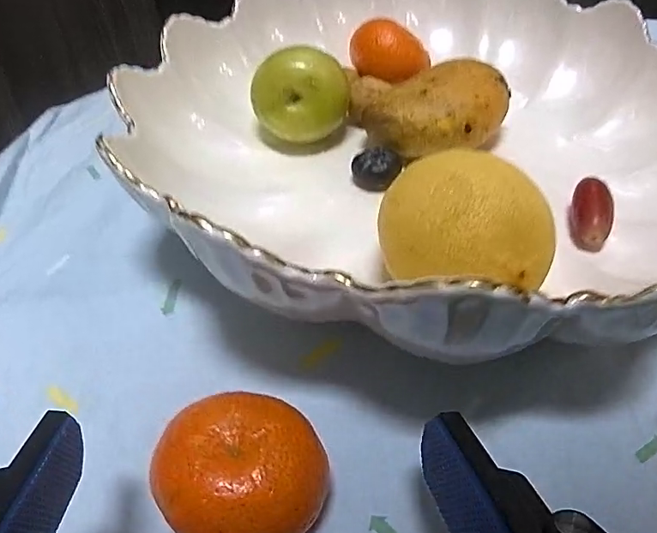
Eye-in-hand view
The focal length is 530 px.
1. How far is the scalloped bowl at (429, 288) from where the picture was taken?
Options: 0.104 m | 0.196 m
0.104 m
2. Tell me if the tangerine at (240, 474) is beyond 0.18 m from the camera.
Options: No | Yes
No
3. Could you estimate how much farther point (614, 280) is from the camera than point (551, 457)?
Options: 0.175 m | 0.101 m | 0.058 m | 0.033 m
0.033 m
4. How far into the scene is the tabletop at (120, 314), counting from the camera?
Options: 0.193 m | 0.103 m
0.193 m
